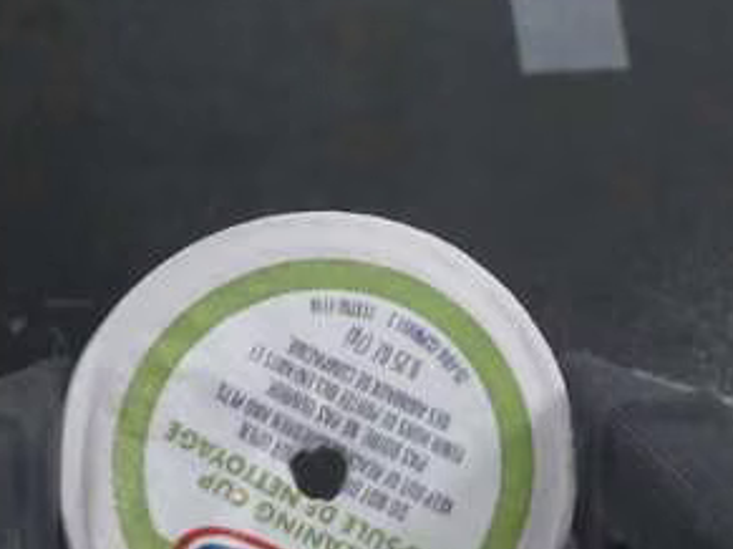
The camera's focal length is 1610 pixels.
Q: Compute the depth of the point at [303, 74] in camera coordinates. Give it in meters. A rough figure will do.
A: ~0.28 m.
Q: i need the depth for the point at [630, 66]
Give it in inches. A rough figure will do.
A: ~11 in.
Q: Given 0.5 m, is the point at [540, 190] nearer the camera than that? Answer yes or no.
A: Yes.
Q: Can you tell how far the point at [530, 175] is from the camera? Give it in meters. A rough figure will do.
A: ~0.27 m.
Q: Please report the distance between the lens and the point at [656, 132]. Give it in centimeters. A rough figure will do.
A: ~28 cm.
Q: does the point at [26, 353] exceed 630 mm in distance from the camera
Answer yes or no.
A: No.
